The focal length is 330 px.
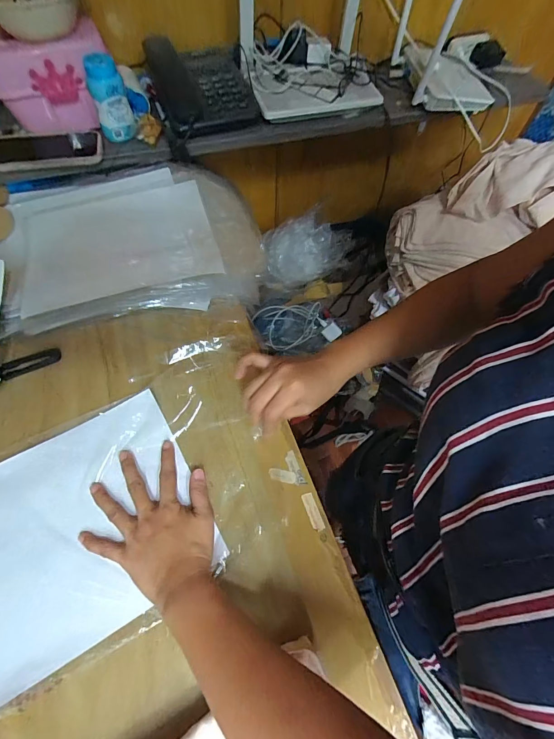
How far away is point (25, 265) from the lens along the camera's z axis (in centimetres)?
45.0

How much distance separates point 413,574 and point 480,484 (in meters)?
0.14

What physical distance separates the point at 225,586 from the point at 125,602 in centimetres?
9.0

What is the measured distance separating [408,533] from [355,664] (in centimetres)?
12.1

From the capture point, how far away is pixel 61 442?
36.9 centimetres

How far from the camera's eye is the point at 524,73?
72.4cm

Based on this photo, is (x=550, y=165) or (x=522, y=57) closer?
(x=550, y=165)

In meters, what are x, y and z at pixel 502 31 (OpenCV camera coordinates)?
(0.482, -0.725, 0.716)

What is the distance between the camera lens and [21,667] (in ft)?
0.90

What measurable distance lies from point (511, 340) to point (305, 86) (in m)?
0.62

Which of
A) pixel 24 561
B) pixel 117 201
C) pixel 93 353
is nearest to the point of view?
pixel 24 561

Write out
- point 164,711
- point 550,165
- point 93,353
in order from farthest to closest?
point 550,165 → point 93,353 → point 164,711

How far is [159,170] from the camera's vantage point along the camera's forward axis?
531 millimetres

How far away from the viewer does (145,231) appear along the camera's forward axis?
1.626 feet

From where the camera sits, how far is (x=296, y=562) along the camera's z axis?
0.32 metres

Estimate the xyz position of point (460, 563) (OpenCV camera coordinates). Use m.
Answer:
(0.107, 0.113, 0.195)

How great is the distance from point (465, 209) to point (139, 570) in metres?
0.75

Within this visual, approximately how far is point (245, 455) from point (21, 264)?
400 mm

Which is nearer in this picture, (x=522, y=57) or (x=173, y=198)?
(x=173, y=198)

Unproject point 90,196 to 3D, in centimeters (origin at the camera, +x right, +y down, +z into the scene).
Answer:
(-28.3, -26.2, 50.7)

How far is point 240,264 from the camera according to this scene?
455 millimetres

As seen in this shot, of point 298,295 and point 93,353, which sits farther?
point 298,295

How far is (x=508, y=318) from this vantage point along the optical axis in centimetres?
21.1
